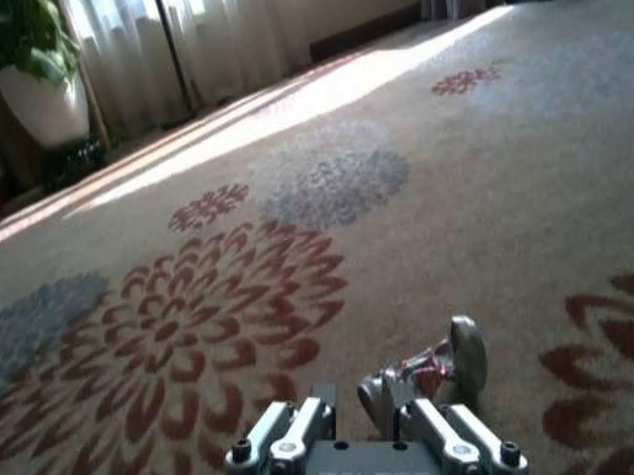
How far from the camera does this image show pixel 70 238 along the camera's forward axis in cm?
121.0

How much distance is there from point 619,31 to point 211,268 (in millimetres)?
1147

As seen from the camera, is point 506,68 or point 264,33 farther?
point 264,33

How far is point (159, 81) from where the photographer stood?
2.454 meters

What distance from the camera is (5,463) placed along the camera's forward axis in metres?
0.498

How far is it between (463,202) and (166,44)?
7.334 feet

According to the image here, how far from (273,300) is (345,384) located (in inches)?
7.93

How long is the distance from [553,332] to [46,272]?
1.113m

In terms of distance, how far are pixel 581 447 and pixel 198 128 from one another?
1932 mm

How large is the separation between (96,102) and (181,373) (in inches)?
91.34

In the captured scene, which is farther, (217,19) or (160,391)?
(217,19)

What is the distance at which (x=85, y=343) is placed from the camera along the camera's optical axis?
0.673 meters

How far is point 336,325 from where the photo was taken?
1.618 feet

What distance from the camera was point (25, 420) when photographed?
55.7cm

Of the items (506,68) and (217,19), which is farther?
(217,19)

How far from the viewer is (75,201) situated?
1.579 meters

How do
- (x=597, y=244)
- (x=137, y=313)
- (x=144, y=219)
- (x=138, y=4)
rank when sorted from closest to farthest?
(x=597, y=244)
(x=137, y=313)
(x=144, y=219)
(x=138, y=4)

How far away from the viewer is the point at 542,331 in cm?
37.8

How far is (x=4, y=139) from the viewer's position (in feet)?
6.956

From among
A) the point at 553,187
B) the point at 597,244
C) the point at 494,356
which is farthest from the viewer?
the point at 553,187

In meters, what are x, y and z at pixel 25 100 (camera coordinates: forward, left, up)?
(1.737, 1.200, 0.421)

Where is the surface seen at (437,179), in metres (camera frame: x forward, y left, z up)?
(0.717, -0.218, 0.079)

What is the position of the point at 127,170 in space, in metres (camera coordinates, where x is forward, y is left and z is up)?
(1.732, 0.791, 0.208)
